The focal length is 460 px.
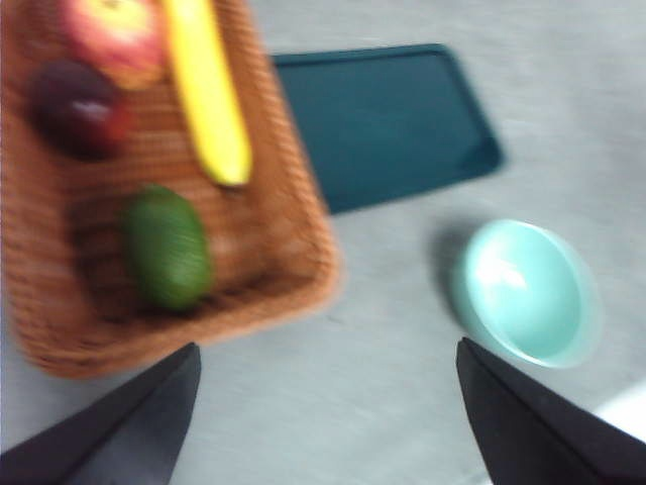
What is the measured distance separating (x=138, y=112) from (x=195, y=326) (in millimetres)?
191

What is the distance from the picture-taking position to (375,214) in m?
0.421

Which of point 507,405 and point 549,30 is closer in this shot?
point 507,405

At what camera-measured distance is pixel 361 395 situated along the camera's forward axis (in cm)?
35.9

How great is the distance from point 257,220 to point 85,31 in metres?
0.175

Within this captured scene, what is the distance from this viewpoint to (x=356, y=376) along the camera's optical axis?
0.363m

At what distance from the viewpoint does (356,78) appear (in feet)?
1.540

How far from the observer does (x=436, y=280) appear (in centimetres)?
41.9

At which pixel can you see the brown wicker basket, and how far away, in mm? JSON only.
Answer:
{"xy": [294, 254], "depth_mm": 344}

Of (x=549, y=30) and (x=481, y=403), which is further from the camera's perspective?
(x=549, y=30)

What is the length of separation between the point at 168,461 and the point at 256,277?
0.255m

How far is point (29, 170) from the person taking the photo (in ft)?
0.975

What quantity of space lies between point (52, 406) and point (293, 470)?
0.164m

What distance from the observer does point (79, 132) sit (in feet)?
0.991

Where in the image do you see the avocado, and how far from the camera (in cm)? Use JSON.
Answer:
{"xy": [167, 248], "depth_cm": 28.8}

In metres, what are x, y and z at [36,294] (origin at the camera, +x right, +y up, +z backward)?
(-0.167, -0.029, -0.261)

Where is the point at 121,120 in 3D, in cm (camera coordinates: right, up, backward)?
(-14.4, 8.5, -31.9)

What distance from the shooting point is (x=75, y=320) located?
0.948 feet

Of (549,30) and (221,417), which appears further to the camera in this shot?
(549,30)
